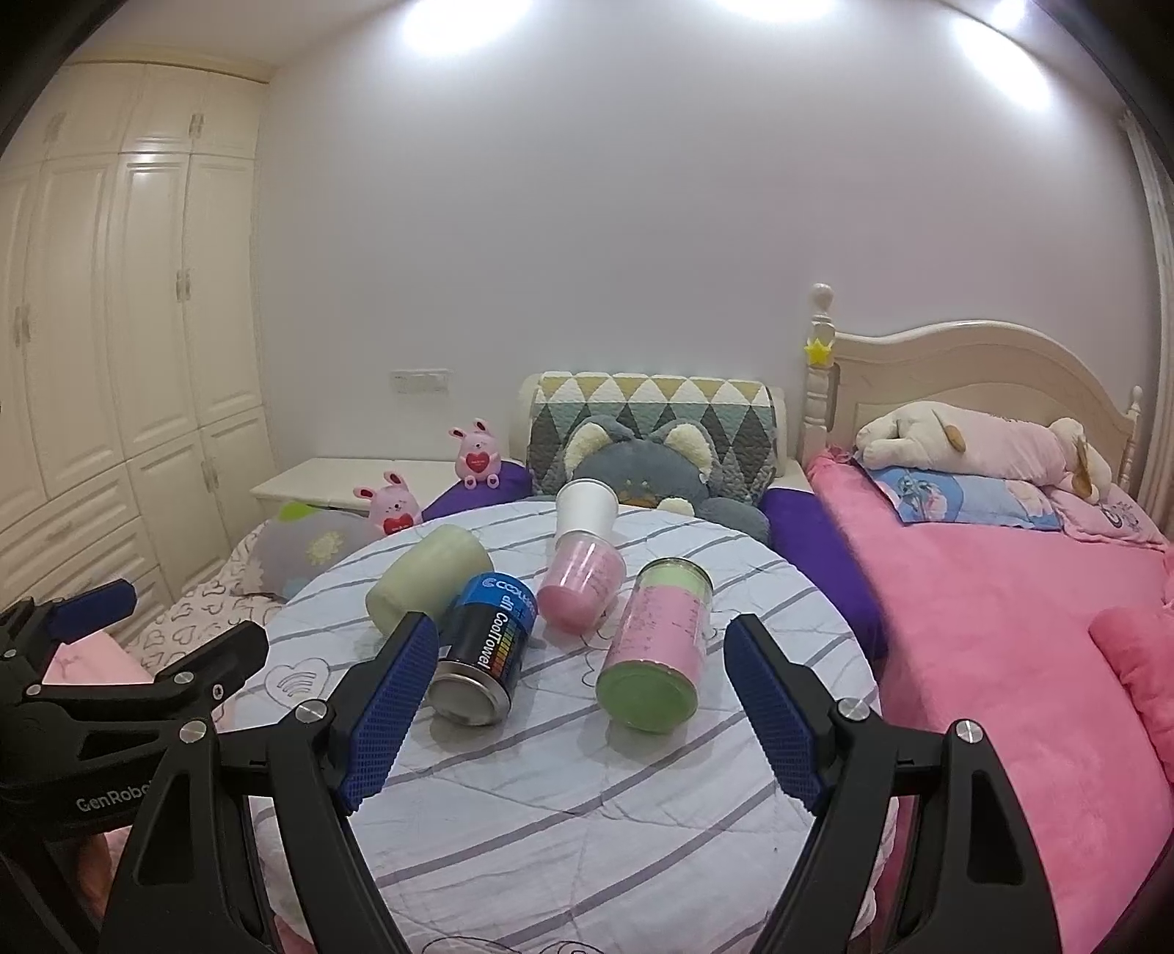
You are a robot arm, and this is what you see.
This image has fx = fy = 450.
Please work out how wide the pink cup near [585, 577] is.
Options: 6.0 cm | 2.7 cm | 13.1 cm
6.0 cm
Check which of the white cup near [588, 505] and the pink cup near [585, 577] is farther from the camera.
Options: the white cup | the pink cup
the white cup
Please, the length of the pink cup near [585, 577]?
Options: 12.1 cm | 17.2 cm | 8.5 cm
8.5 cm
